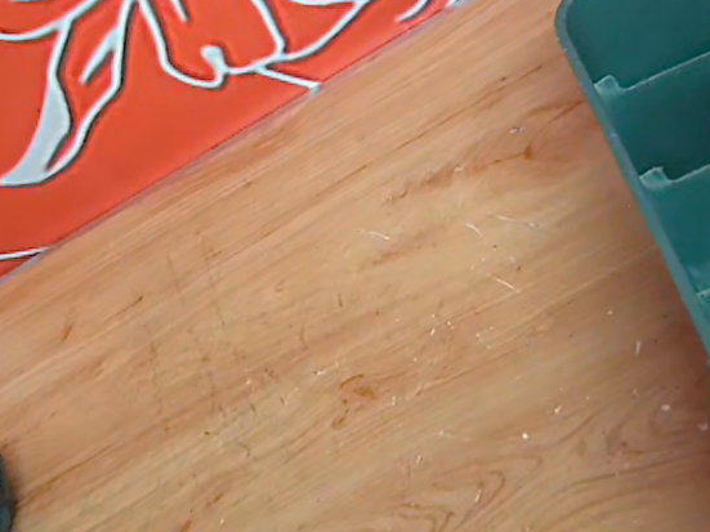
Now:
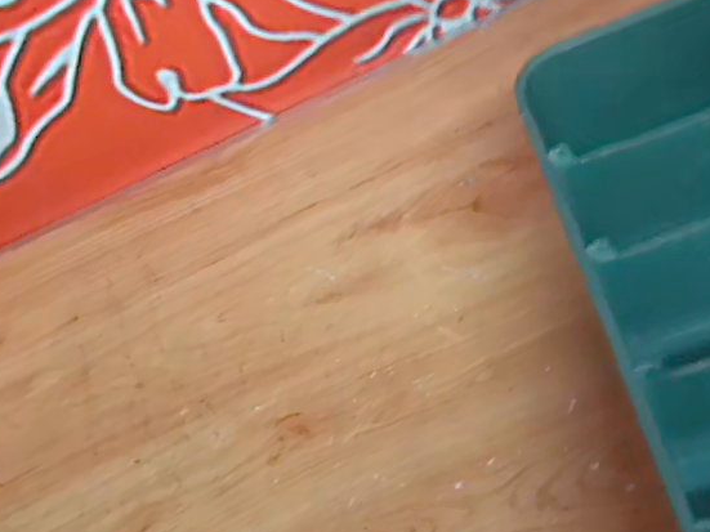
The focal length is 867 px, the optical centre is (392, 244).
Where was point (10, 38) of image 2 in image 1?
[56, 28]
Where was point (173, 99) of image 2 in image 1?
[219, 75]
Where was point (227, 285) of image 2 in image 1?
[283, 254]
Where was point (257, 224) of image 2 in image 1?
[309, 191]
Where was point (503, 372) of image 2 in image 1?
[565, 319]
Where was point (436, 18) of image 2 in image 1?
out of view
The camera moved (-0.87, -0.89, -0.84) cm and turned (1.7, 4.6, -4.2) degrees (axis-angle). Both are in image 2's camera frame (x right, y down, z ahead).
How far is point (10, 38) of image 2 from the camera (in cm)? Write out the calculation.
Same point in image 1: (56, 28)
Lens distortion: small, but non-square pixels can throw off triangulation
Depth ≈ 57.6 cm
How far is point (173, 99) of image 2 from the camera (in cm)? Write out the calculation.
Same point in image 1: (219, 75)
Lens distortion: small, but non-square pixels can throw off triangulation
Depth ≈ 63.2 cm
